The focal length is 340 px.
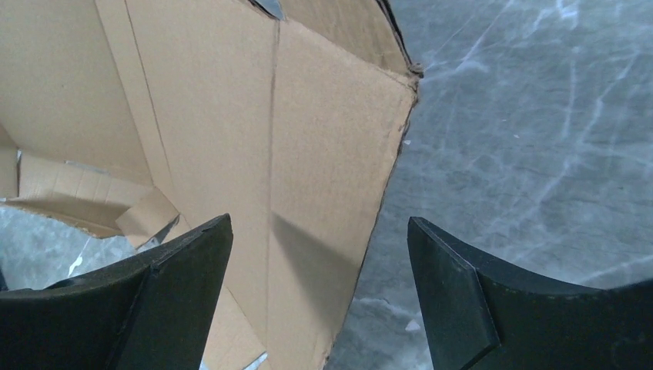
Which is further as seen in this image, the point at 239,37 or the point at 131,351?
the point at 239,37

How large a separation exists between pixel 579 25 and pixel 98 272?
300 millimetres

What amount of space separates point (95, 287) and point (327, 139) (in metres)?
0.072

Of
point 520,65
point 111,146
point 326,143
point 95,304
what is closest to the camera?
point 95,304

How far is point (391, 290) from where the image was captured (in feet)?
0.776

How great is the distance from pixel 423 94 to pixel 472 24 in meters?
0.068

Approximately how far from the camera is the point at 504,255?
8.28 inches

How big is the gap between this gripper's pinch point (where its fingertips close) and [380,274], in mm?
113

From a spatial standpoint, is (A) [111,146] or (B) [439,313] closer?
(B) [439,313]

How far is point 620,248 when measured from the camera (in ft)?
0.607

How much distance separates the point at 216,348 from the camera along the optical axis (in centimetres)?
28.9

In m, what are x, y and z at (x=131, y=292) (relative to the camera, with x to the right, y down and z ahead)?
(-0.046, 0.025, 0.075)

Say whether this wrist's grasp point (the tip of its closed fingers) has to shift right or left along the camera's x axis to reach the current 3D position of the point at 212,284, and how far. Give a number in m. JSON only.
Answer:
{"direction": "left", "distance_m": 0.039}

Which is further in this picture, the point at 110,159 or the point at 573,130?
the point at 110,159

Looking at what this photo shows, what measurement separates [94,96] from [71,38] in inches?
2.17

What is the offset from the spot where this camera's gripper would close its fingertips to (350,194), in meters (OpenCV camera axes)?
(0.012, -0.015, -0.041)

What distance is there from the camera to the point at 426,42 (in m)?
0.279

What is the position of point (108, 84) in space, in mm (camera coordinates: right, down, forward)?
(-208, -92, 307)

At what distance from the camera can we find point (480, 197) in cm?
22.6

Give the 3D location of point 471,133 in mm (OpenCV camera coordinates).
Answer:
(101, -36, 241)

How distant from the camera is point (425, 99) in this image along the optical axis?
10.45 inches

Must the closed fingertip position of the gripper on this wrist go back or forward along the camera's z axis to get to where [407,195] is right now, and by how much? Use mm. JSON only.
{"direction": "forward", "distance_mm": 101}

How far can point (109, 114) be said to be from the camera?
331 mm

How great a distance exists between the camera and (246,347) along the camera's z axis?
0.905 ft

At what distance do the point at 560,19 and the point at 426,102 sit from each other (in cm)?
10.6

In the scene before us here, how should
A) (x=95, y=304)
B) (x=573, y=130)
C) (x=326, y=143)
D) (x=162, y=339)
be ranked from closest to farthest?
(x=95, y=304) → (x=162, y=339) → (x=326, y=143) → (x=573, y=130)

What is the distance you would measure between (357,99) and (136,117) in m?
0.297
